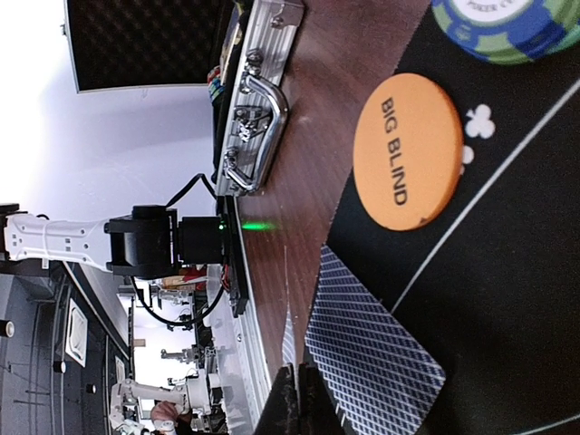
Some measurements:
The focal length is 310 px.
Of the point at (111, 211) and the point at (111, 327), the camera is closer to the point at (111, 211).
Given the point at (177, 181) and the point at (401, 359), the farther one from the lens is the point at (177, 181).
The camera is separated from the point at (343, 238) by 13 centimetres.
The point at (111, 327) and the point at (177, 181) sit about 546 centimetres from each other.
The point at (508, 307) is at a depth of 6 centimetres.
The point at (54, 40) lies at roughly 30 centimetres from the camera.
